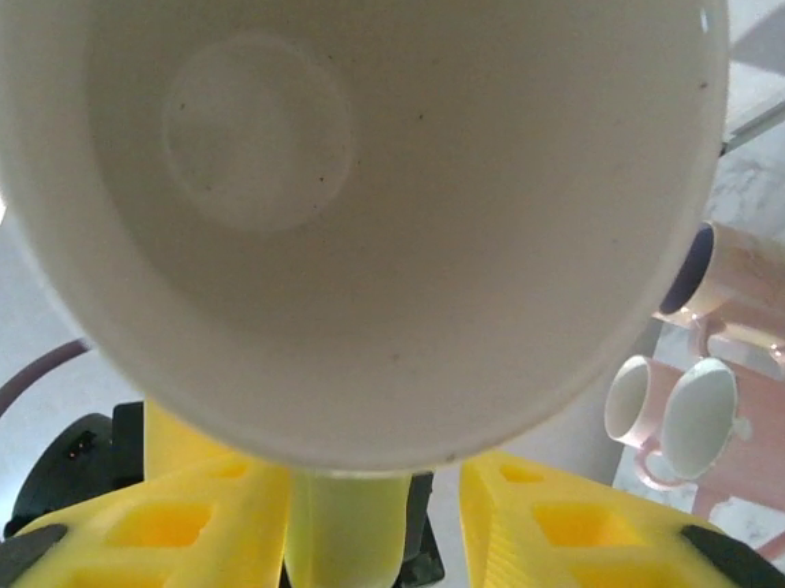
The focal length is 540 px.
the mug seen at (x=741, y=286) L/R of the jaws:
Right
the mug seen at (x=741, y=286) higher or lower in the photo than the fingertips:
Higher
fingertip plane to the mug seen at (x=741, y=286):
289 mm
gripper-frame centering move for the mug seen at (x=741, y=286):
Right 273 mm, down 109 mm
